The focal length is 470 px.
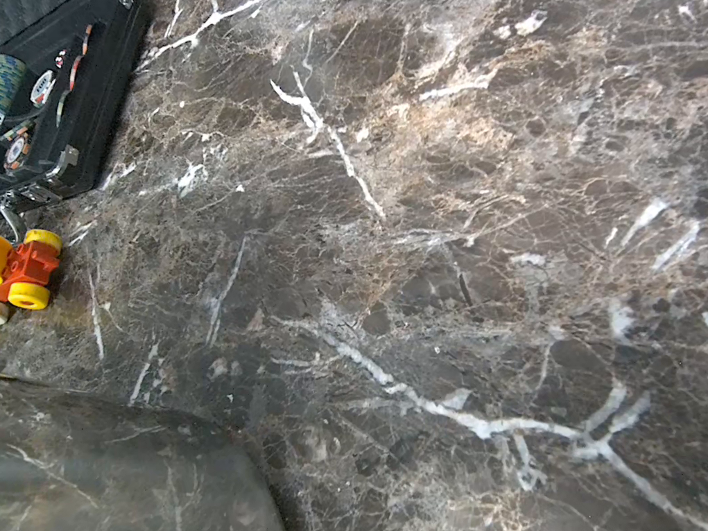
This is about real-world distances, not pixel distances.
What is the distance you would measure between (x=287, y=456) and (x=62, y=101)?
16.67 inches

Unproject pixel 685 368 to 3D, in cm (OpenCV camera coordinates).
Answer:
(12.3, 3.6, 16.0)

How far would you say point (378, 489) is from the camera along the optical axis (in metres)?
0.206

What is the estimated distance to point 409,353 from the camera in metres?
0.224

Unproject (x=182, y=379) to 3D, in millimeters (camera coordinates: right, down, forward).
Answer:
(-108, 69, 304)

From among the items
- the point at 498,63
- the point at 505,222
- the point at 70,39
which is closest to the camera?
the point at 505,222

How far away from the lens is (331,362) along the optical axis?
0.808 feet

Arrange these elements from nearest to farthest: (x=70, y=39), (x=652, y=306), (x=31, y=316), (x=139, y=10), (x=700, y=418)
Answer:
1. (x=700, y=418)
2. (x=652, y=306)
3. (x=31, y=316)
4. (x=139, y=10)
5. (x=70, y=39)

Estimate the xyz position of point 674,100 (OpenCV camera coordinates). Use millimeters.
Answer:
(142, -68, 200)

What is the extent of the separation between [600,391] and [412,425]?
0.270 ft

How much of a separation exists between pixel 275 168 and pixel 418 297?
15.0cm

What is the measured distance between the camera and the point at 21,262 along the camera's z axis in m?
0.414

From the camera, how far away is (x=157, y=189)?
1.322 feet

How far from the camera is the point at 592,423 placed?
0.556 feet

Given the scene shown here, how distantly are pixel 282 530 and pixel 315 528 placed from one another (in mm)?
16

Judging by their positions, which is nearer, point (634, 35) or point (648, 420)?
point (648, 420)

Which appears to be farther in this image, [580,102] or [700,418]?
[580,102]

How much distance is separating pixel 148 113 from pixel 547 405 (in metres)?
0.423

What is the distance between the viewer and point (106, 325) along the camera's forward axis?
1.218ft

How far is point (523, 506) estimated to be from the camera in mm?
171

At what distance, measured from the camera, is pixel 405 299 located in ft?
0.776

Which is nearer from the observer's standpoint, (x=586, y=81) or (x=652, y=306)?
(x=652, y=306)

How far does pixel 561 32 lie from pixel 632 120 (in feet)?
0.220
